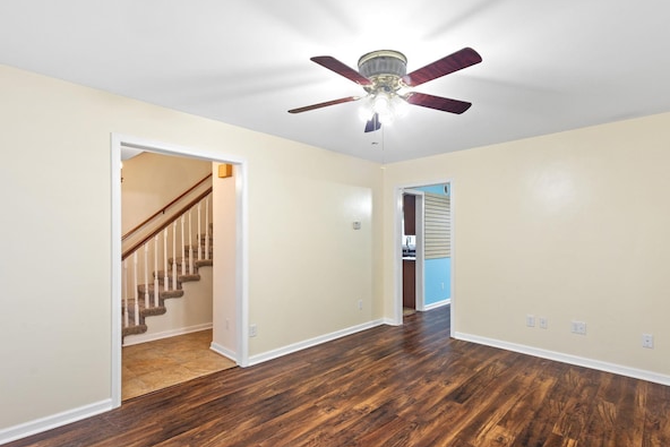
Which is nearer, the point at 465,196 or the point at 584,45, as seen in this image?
the point at 584,45

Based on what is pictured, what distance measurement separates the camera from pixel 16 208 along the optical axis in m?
2.31

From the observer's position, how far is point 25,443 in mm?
2225

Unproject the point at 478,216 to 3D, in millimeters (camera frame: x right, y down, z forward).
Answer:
(1766, -82, 4166)

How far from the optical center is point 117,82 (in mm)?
2505

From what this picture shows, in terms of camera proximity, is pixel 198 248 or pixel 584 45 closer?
pixel 584 45

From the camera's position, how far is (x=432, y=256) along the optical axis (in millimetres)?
6004

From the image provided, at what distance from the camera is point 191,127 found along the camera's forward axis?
316cm

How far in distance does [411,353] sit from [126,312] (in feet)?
11.2

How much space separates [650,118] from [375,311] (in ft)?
12.2

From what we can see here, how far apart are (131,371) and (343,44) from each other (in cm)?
344

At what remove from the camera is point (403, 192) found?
5232mm

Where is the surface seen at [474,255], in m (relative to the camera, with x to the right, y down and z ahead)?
(1.73, 0.39, 4.19)

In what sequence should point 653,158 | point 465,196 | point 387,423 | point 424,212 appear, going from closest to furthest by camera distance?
point 387,423 < point 653,158 < point 465,196 < point 424,212

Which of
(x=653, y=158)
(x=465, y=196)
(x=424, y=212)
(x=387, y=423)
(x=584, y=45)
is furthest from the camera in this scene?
(x=424, y=212)

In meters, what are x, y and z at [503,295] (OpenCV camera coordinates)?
(1.98, 0.85, 3.95)

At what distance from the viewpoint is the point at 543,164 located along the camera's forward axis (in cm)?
368

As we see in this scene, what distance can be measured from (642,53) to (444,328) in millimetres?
3665

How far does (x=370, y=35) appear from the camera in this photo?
190 cm

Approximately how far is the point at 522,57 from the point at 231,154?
101 inches

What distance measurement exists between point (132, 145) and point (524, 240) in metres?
3.98

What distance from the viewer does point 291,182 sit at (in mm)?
3938

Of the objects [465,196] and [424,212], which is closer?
[465,196]
